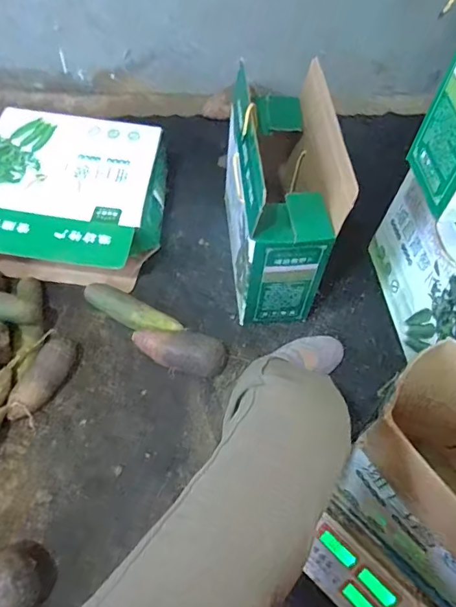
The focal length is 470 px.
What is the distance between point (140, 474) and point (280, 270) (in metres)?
0.412

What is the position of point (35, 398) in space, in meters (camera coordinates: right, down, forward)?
(-0.321, 0.160, 0.793)

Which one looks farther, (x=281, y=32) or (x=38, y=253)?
(x=281, y=32)

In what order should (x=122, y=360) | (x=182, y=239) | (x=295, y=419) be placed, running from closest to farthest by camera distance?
(x=295, y=419) → (x=122, y=360) → (x=182, y=239)

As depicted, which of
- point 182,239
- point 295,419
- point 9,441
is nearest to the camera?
point 295,419

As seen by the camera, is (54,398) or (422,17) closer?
(54,398)

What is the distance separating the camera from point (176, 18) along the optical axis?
3.688 feet

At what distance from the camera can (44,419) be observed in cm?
82.4

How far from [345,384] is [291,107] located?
54.6 cm

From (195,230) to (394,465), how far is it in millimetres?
690

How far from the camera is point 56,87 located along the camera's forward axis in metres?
1.243

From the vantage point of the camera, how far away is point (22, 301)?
873 mm

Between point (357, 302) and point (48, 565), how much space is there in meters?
0.722

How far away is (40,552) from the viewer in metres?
0.702

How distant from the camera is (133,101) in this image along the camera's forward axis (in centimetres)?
127.3

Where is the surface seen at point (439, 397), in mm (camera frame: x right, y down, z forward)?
(280, 125, 628)

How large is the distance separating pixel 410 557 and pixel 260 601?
39.0 cm

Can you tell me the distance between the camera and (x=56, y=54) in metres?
1.172

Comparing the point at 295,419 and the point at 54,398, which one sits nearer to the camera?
the point at 295,419

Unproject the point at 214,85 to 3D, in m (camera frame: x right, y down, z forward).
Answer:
(-0.035, -0.568, 1.236)

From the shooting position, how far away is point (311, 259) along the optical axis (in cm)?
77.9

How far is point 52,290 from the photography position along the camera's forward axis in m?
0.976

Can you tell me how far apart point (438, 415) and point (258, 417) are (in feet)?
1.112
